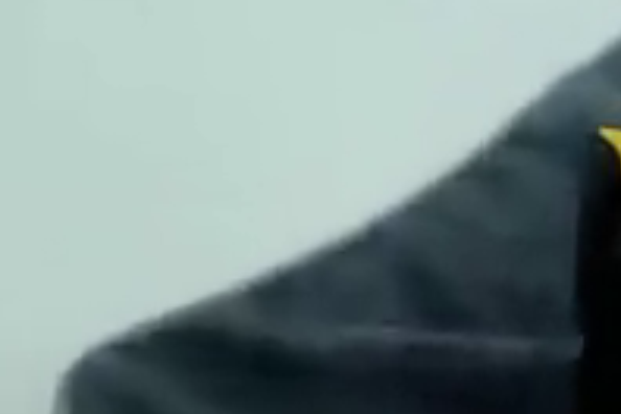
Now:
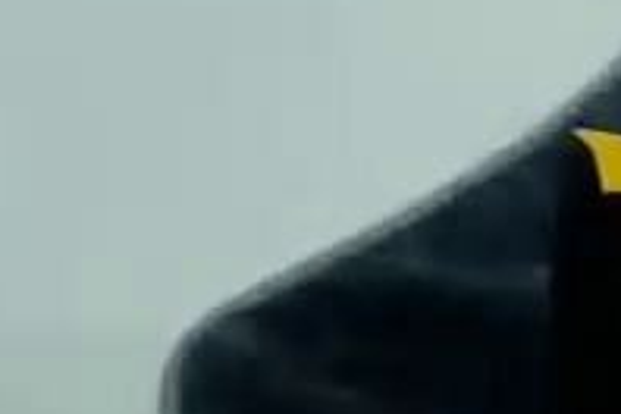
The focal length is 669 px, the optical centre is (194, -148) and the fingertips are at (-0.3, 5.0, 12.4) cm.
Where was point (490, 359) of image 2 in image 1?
[345, 400]
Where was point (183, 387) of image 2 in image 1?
[77, 406]
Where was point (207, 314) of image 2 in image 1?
[97, 345]
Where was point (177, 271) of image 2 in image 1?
[80, 321]
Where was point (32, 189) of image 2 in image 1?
out of view
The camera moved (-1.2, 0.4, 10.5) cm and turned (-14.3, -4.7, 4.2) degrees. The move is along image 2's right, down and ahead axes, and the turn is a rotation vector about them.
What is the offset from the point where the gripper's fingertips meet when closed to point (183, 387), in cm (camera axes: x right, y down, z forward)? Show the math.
In image 1: (77, 406)
Lens distortion: too large to triangulate
Depth by eye ≈ 16.3 cm
Right of the camera ≈ -0.4 cm
Down from the camera ≈ 17.1 cm
Offset = (right, down, depth) − fingertips = (-0.4, 17.1, 16.3) − (-0.3, 5.0, 12.4) = (-0.1, 12.1, 3.9) cm
Would the fingertips close on that exact spot? no
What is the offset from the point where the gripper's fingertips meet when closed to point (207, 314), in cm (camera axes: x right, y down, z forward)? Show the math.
In image 1: (97, 345)
Lens distortion: too large to triangulate
Depth by eye ≈ 18.6 cm
Right of the camera ≈ 0.4 cm
Down from the camera ≈ 15.6 cm
Offset = (right, down, depth) − fingertips = (0.4, 15.6, 18.6) − (-0.3, 5.0, 12.4) = (0.7, 10.6, 6.2) cm
Would the fingertips close on that exact spot? no
